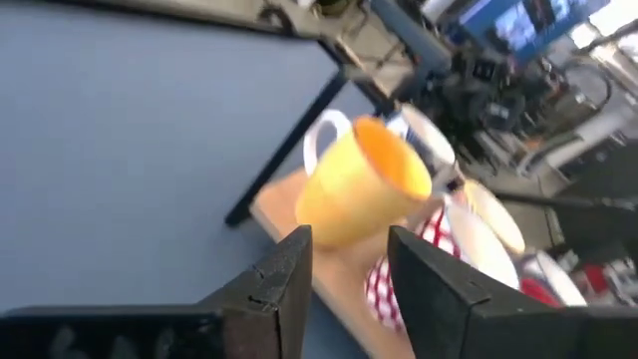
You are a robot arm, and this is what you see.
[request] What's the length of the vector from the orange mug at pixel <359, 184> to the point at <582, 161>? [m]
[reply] 5.180
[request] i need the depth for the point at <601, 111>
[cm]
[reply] 397.5
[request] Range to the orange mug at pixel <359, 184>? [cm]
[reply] 23.3
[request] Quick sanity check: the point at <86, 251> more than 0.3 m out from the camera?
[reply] No
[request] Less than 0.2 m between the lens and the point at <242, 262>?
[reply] No
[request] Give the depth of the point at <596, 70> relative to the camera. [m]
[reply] 4.008
